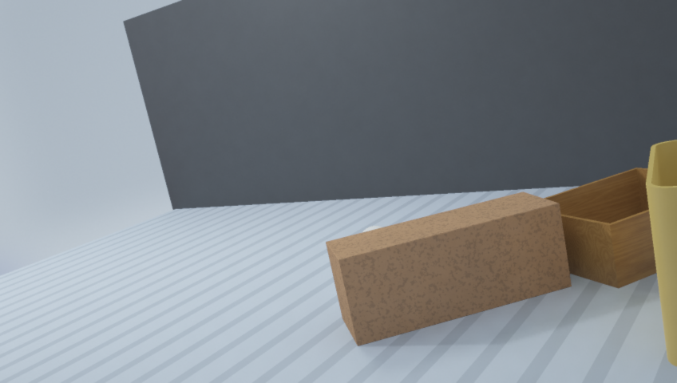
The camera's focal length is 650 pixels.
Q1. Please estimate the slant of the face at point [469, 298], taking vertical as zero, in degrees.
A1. 0°

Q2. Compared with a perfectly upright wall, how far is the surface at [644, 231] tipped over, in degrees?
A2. 0°

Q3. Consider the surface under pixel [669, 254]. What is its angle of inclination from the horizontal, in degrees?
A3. 90°

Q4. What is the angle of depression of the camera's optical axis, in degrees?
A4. 11°

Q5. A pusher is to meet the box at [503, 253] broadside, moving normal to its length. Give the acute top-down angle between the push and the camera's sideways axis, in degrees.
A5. 82°

